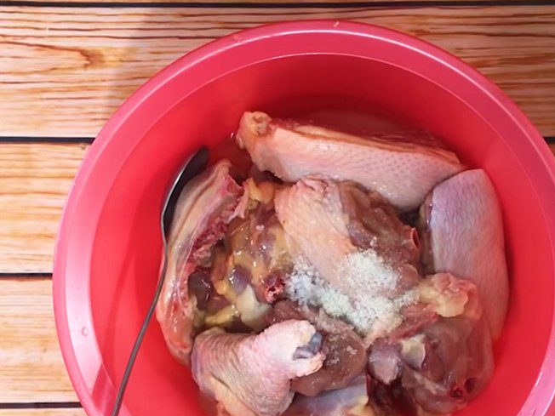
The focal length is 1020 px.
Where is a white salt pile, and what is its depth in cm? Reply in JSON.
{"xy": [363, 286], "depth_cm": 56.5}
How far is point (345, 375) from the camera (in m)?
0.56
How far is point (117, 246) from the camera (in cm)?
55.7
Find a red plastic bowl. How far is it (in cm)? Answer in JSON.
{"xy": [168, 391], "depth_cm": 57.5}
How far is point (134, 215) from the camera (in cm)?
56.6
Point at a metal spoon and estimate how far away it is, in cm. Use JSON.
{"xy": [166, 225], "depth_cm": 57.4}
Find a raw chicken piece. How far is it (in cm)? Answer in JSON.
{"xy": [346, 157], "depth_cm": 56.8}
